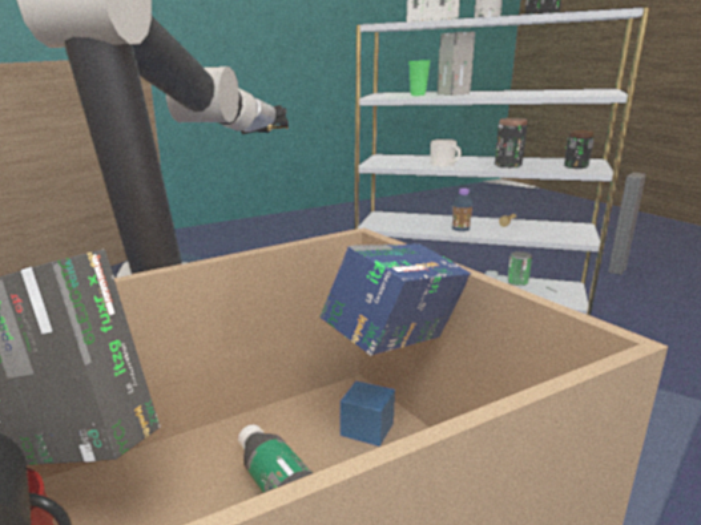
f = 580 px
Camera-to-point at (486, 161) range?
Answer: 211.0 cm
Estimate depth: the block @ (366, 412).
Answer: 67.7 cm
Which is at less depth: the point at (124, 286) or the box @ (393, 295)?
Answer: the box @ (393, 295)
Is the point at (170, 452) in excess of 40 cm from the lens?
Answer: yes
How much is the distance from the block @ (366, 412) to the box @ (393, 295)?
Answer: 21.1 cm
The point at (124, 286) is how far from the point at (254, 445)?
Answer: 22.4 cm
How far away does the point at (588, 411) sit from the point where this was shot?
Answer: 44.2 cm
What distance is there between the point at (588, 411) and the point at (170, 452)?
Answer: 46.2 cm
